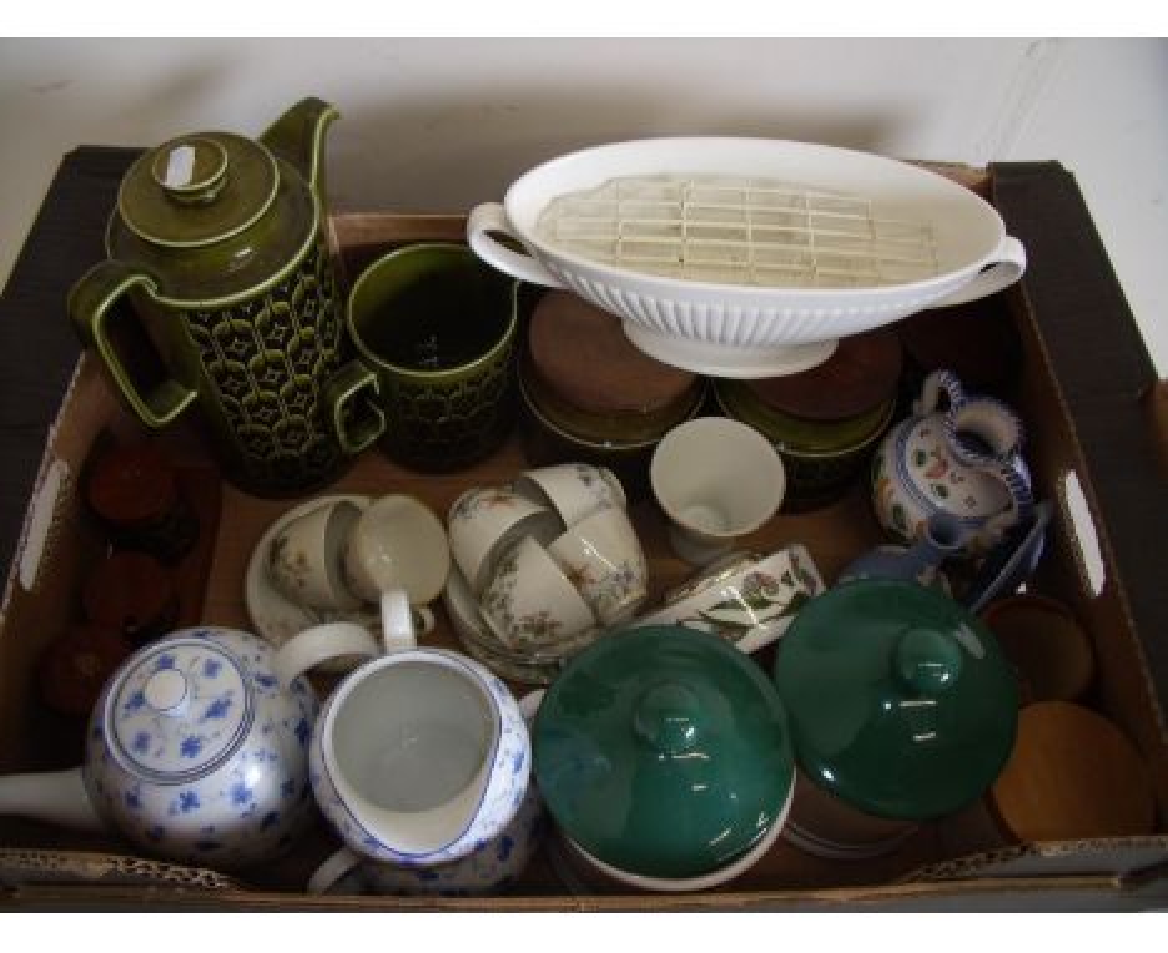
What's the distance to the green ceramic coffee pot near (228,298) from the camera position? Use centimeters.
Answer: 79.1 cm, roughly.
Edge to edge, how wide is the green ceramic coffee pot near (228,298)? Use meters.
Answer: I'd put it at 0.191 m.
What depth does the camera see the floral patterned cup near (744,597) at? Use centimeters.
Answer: I'd estimate 84.9 cm.
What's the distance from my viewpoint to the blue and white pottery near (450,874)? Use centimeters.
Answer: The camera is 80.1 cm from the blue and white pottery near (450,874).
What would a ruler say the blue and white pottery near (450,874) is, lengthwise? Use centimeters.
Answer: Probably 12.3 cm.
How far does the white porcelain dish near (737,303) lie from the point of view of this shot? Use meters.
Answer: The camera is 0.794 m from the white porcelain dish near (737,303).
